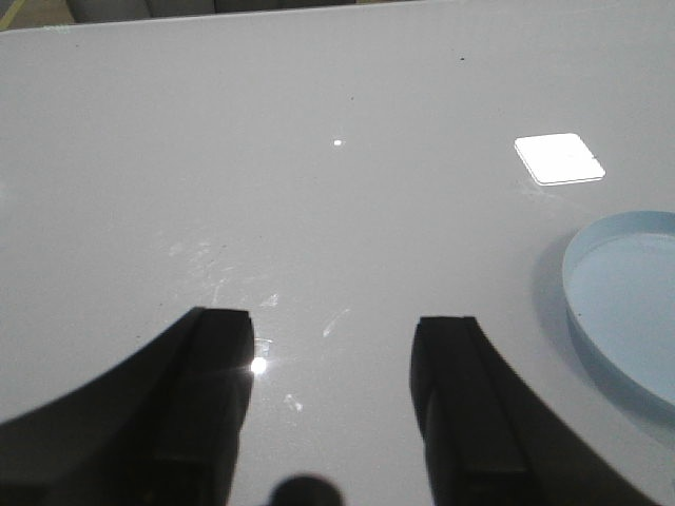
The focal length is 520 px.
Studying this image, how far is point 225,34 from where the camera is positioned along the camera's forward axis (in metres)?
0.71

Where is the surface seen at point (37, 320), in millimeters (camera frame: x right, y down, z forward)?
(-221, 67, 382)

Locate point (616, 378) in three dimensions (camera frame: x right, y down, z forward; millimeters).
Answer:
(184, 99, 345)

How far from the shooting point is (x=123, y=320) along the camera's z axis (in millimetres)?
382

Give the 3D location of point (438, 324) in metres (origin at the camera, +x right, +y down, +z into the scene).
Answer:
(0.021, 0.020, 0.107)

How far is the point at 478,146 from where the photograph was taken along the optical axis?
531 mm

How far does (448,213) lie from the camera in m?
0.46

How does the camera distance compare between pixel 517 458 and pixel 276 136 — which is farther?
pixel 276 136

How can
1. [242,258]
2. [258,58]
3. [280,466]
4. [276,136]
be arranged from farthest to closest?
[258,58] > [276,136] > [242,258] > [280,466]

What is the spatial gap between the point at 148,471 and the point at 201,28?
740 millimetres

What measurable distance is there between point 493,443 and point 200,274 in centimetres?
36.2

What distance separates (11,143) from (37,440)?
22.48 inches

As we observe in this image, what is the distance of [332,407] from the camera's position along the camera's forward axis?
0.33 meters

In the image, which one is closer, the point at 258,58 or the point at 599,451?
the point at 599,451

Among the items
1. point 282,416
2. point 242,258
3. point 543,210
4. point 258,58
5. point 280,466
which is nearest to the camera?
point 280,466

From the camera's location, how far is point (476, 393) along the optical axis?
3.40 inches

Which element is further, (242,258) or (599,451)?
(242,258)

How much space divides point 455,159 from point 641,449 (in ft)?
0.96

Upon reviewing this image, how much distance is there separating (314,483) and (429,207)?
0.25 meters

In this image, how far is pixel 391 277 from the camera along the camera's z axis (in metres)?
0.41

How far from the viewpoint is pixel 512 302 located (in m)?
0.39

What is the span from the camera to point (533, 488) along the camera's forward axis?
6.9cm

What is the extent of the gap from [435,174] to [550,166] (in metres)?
0.11
